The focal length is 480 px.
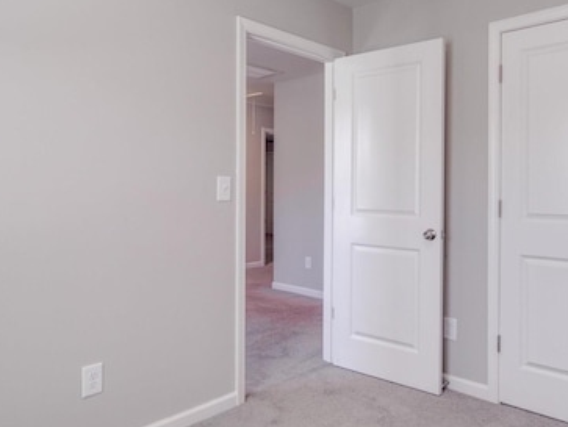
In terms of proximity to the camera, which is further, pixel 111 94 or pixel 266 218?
pixel 266 218

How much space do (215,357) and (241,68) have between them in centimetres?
152

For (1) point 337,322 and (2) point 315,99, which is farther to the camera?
(2) point 315,99

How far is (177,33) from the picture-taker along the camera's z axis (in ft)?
7.63

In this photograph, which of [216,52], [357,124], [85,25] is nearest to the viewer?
[85,25]

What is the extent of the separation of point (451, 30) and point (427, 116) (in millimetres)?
539

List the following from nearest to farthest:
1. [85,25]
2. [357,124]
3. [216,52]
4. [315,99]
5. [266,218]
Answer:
1. [85,25]
2. [216,52]
3. [357,124]
4. [315,99]
5. [266,218]

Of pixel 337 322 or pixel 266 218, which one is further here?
pixel 266 218

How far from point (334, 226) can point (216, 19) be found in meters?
1.46

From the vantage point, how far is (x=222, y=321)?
2596 millimetres

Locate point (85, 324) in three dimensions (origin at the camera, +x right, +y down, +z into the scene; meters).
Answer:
(-0.82, 0.46, 2.12)

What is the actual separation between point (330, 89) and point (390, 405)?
6.36ft

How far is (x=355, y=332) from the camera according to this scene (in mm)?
3100

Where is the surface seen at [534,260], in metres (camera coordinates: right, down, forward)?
(1.30, 0.24, 2.42)

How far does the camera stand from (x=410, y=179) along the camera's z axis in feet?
9.10

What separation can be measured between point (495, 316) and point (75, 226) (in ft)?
6.97

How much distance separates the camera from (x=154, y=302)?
2321 millimetres

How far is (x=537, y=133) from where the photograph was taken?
2.36 metres

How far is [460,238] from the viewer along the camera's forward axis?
2.72 metres

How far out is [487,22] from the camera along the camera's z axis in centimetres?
254

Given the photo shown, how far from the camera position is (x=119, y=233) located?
2189 millimetres

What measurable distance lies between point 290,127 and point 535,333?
381 cm

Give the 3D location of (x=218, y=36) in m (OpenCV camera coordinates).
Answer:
(-0.33, -0.91, 2.48)
